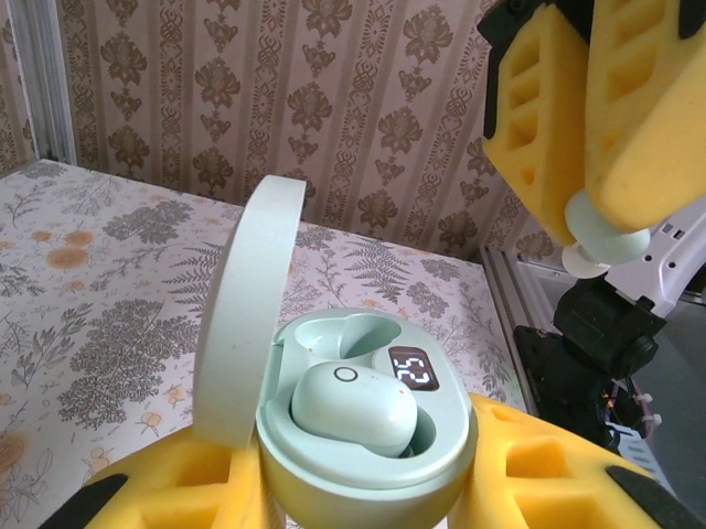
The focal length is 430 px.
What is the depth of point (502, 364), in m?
0.51
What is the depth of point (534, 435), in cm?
7.1
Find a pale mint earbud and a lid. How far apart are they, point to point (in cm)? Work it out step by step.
Pale mint earbud: pixel (359, 405), depth ≈ 6.8 cm
Lid: pixel (248, 283), depth ≈ 5.6 cm
Difference across the image ≈ 2.4 cm
Depth difference = 6.8 - 5.6 = 1.2 cm
Total distance = √(difference across the image² + depth difference²) = √(2.4² + 1.2²) = 2.7 cm
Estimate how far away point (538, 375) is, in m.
0.49
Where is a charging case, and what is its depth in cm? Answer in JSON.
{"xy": [329, 482], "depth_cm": 6.2}
